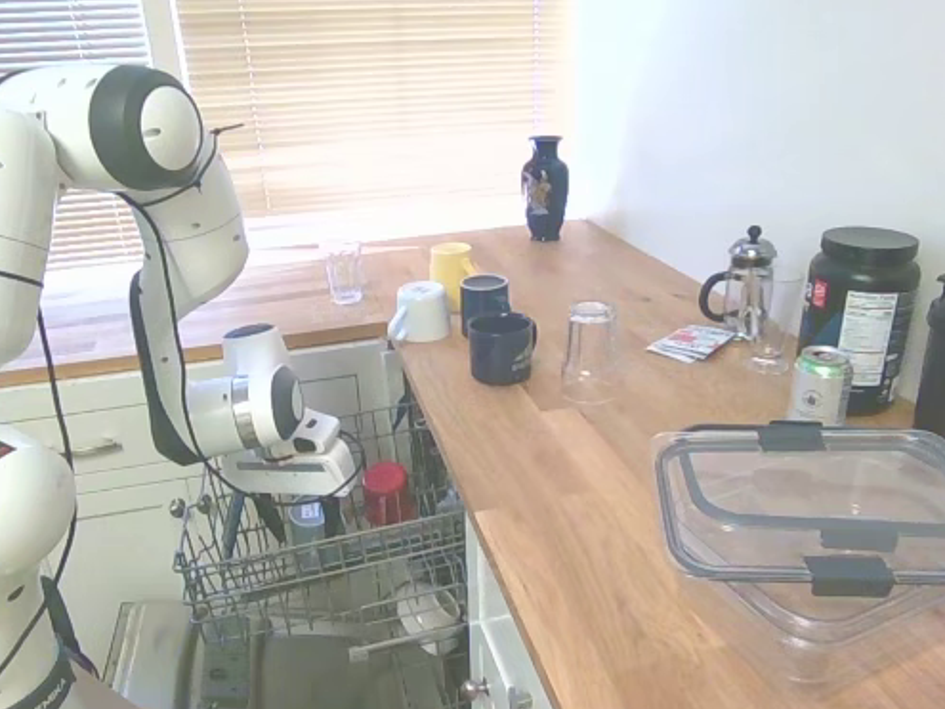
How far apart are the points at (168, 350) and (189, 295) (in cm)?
11.9
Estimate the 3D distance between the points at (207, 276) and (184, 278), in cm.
2.3
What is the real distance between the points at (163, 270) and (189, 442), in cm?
23.1
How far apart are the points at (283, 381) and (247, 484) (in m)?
0.234
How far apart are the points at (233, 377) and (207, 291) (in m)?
0.147
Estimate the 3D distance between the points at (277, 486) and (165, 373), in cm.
26.6
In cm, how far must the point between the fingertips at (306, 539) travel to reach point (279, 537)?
4.1
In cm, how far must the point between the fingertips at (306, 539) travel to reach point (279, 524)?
4.7
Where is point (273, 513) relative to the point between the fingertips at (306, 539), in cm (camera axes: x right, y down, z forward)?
-4.6, -4.3, -1.4
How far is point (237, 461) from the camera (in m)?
1.078
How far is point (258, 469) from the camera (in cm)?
107.1
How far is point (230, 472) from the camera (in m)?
1.088
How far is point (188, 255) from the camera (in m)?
0.775
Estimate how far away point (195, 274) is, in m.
0.790
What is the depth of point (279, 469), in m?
1.062
